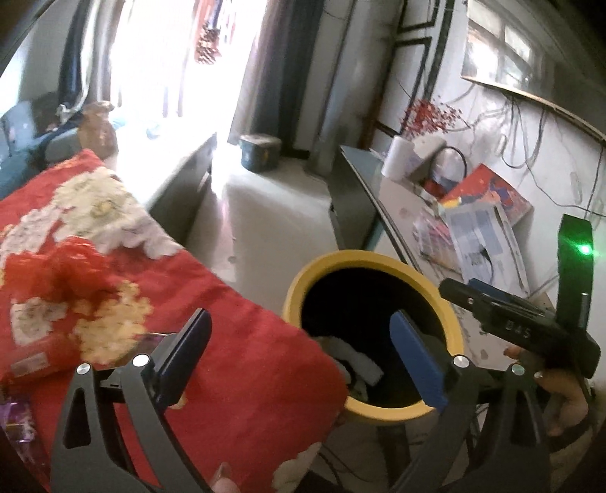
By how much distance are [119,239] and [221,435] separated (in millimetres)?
235

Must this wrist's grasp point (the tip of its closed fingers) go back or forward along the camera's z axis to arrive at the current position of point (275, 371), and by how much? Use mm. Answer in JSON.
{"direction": "forward", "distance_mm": 21}

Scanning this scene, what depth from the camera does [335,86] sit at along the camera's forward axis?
142.1 cm

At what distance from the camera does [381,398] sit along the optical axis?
0.360 m

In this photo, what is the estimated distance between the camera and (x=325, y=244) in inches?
48.66

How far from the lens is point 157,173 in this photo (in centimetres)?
64.7

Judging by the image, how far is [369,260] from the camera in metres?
0.380

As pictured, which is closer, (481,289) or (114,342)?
(114,342)

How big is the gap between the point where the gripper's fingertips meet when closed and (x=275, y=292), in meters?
0.835

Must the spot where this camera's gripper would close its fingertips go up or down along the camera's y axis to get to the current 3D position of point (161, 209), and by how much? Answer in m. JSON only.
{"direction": "up", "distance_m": 0.153}

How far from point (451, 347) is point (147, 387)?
14.35 inches

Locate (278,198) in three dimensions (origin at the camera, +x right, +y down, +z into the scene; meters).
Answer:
(-0.155, -0.336, 1.510)

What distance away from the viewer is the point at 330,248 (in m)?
1.217

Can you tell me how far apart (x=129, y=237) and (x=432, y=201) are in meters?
0.971

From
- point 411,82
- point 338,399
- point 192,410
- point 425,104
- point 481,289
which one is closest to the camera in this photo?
point 192,410

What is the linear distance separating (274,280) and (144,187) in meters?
0.639

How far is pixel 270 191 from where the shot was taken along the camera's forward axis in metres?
1.557

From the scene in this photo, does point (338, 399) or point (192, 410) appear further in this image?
point (338, 399)

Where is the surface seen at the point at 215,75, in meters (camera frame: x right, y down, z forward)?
(-1.011, -2.028, 2.029)

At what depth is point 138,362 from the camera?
60 mm

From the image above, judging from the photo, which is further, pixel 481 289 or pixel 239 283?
pixel 239 283

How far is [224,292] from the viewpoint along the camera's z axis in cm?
20.6

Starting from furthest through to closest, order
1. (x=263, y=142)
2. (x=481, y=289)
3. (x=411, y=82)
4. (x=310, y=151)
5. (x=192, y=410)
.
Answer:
(x=310, y=151), (x=263, y=142), (x=411, y=82), (x=481, y=289), (x=192, y=410)

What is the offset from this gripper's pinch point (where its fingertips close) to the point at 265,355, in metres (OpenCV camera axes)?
(-0.027, 0.045, 0.030)

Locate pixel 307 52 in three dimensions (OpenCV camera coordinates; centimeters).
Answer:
(4.6, -158.9, 138.7)

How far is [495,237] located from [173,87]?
2.687m

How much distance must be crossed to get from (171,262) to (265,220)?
110.5 cm
